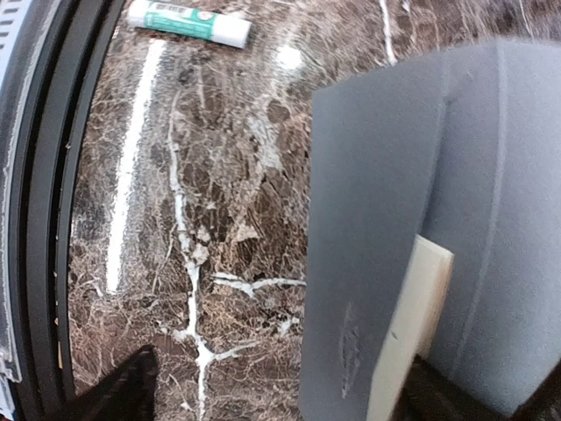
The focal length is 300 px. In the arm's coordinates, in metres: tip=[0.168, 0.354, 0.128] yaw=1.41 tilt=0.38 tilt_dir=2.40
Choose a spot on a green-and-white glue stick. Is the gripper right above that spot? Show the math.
Green-and-white glue stick: at (226, 30)
Where the gripper would land: (237, 265)
Gap right in the image ≈ -0.008 m
Gap up in the image ≈ 0.157 m
Image right, in the arm's axes = (cos(yaw), sin(yaw)) = (cos(1.41), sin(1.41)) = (0.160, 0.987)
Image up, in the arm's axes = (-sin(yaw), cos(yaw)) = (-0.987, 0.160)
Move = gap right * image right + gap up * image up = -0.008 * (0.160, 0.987) + 0.157 * (-0.987, 0.160) = (-0.156, 0.017) m
New position = tip + move = (0.168, 0.354) + (-0.156, 0.017) = (0.012, 0.371) m
Length of the move = sqrt((-0.156)^2 + 0.017^2) = 0.157 m
Lined up (within 0.02 m)? 0.157 >= 0.02, so no
